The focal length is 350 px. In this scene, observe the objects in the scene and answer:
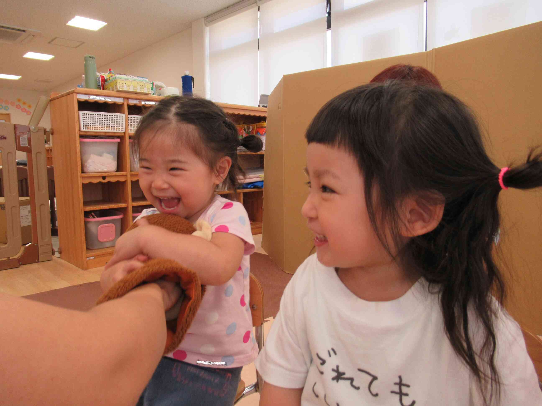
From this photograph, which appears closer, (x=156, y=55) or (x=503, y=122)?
(x=503, y=122)

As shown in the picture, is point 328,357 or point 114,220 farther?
point 114,220

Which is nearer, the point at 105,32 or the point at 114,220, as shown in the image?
the point at 114,220

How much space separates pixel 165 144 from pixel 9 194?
219 cm

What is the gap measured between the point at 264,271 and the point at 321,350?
5.78ft

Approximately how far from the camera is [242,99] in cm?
456

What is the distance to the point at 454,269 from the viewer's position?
473mm

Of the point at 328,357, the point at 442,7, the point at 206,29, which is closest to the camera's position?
the point at 328,357

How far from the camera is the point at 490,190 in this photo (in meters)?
0.46

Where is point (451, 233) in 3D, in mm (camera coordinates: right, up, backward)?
(247, -42, -482)

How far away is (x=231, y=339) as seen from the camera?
2.34ft

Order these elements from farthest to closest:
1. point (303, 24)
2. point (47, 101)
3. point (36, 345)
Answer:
point (303, 24), point (47, 101), point (36, 345)

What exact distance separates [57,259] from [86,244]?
35 centimetres

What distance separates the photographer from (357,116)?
0.46 metres

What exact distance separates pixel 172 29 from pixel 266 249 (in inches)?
154

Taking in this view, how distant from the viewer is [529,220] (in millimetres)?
1331

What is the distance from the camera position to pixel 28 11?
418cm

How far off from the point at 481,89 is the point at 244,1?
3.59m

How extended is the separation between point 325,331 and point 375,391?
10 cm

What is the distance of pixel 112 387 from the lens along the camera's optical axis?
23 cm

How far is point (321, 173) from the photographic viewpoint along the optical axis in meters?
0.48

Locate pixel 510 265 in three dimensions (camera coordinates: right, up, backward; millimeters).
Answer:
(899, -237, -1321)

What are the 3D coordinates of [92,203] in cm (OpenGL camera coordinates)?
(-130, 0, -257)
